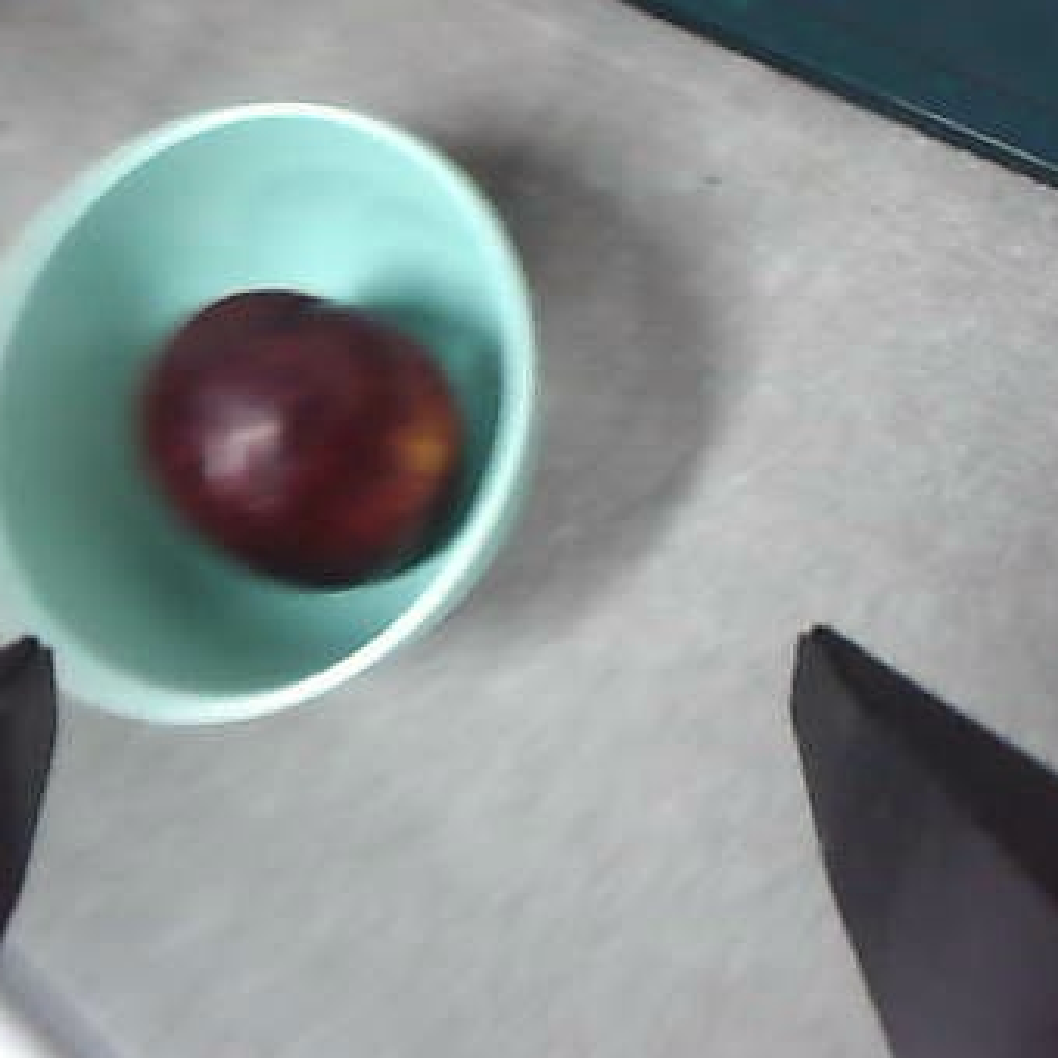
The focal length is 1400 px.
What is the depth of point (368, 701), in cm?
30.2
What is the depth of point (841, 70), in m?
0.295
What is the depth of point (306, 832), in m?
0.299
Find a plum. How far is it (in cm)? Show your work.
Location: (306, 440)
Edges: (145, 392), (457, 489)
Size in pixels = sqrt((457 - 145)**2 + (489 - 392)**2) = 327 px
True size ~ 6.6 cm
Depth = focal length * true size / size in pixels = 1400 * 6.6 / 327 = 28.3 cm
